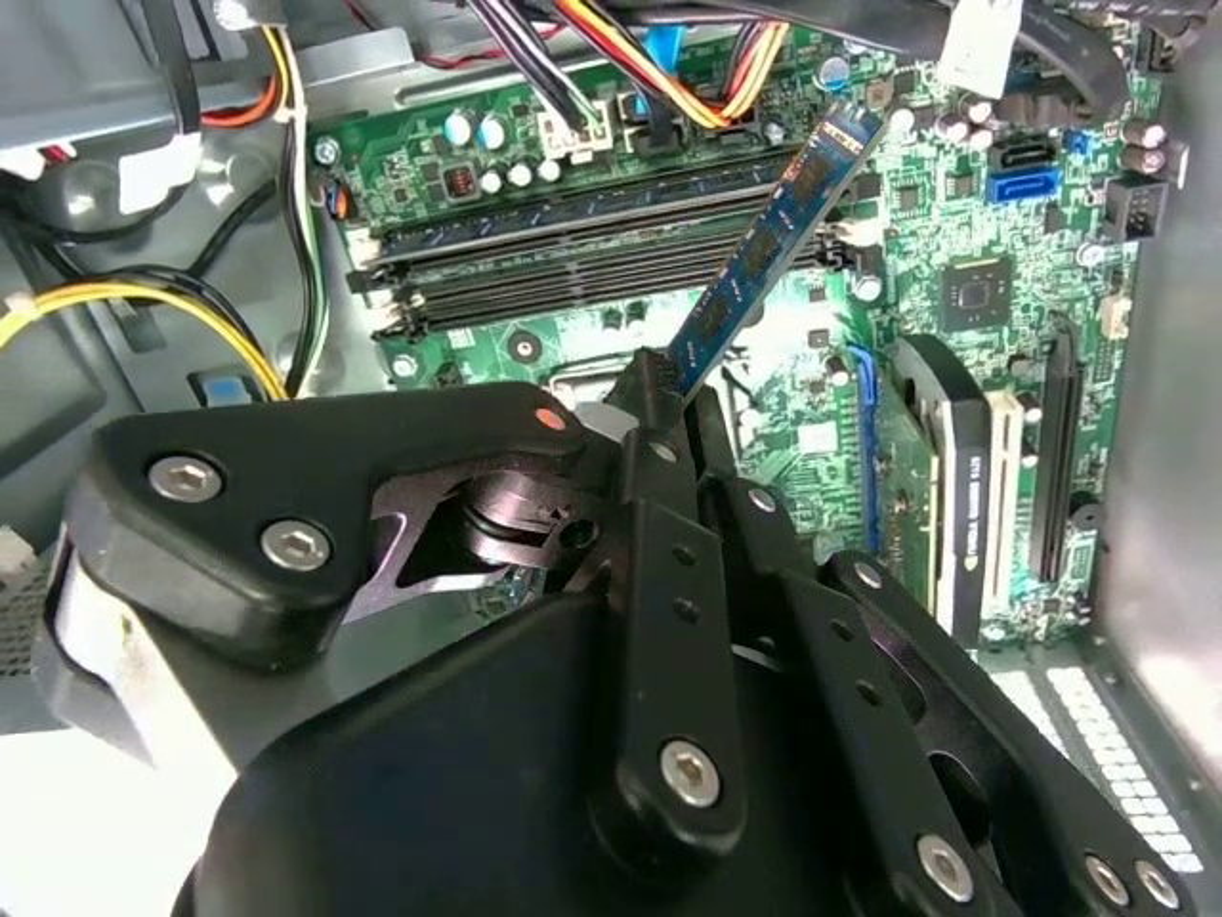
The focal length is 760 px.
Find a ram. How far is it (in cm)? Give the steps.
Pixel: (772, 241)
Endpoints: (678, 370), (864, 109)
Size in pixels = √((864 - 678)² + (370 - 109)²) = 320 px
Actual size ≈ 6.2 cm
Distance from the camera = focal length · actual size / size in pixels = 760 · 6.2 / 320 = 14.7 cm
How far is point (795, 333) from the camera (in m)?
0.25
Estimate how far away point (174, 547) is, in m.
0.07
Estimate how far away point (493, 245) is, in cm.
23.7
